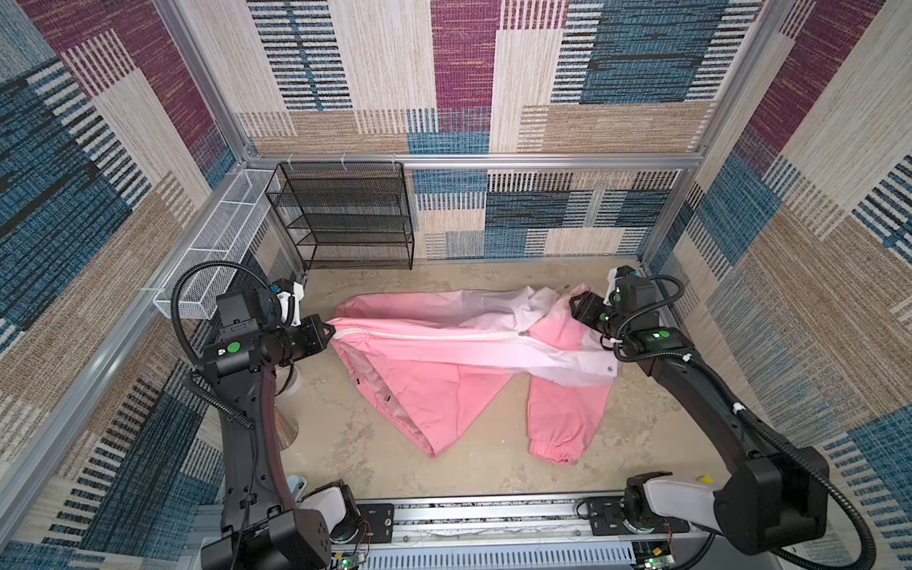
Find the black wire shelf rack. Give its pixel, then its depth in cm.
(339, 215), 111.9 cm
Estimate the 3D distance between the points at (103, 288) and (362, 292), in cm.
64.2
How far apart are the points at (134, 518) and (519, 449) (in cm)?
73.6
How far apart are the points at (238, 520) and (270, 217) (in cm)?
89.9
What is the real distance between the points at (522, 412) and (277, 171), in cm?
86.7
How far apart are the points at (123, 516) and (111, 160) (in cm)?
59.4
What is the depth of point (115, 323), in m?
0.59
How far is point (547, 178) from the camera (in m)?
1.03
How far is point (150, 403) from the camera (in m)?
0.66
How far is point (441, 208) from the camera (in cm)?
111.0
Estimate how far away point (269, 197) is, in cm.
87.5
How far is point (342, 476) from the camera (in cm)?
82.0
